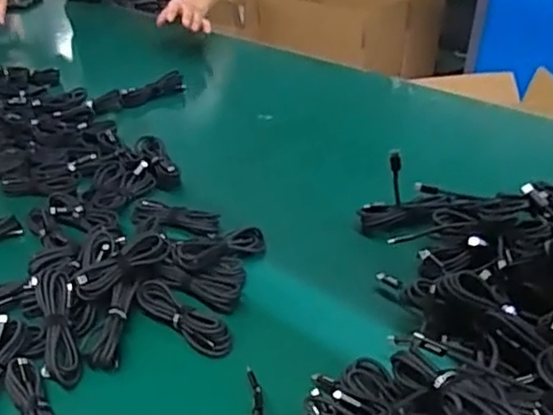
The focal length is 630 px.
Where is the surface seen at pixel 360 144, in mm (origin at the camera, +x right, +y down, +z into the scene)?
(116, -85, 975)

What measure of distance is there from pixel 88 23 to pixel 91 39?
0.152 feet

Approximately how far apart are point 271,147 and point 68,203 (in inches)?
14.57

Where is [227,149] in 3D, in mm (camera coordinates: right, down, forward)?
(-83, -86, 1030)

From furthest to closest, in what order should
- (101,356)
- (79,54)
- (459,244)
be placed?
(79,54) → (459,244) → (101,356)

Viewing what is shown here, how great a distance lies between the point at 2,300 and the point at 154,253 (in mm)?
167

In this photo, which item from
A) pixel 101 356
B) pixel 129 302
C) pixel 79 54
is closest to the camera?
pixel 101 356

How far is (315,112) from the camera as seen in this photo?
3.422 ft

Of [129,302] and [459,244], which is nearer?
[129,302]

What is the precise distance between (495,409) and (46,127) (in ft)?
2.494

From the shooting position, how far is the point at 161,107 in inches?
42.22

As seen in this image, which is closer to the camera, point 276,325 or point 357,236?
point 276,325

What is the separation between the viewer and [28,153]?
0.899 metres

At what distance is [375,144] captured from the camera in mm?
967

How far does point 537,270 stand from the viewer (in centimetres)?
58.0

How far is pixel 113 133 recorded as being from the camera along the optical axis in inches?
36.58

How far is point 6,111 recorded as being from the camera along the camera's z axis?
37.75 inches

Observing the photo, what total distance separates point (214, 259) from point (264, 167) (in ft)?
1.151

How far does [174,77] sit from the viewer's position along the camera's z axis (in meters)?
1.089

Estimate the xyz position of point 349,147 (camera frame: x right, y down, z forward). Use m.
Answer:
(0.100, -0.080, 0.976)

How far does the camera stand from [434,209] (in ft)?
2.404

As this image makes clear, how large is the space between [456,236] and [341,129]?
1.208 feet

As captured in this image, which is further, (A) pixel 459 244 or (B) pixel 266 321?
(A) pixel 459 244
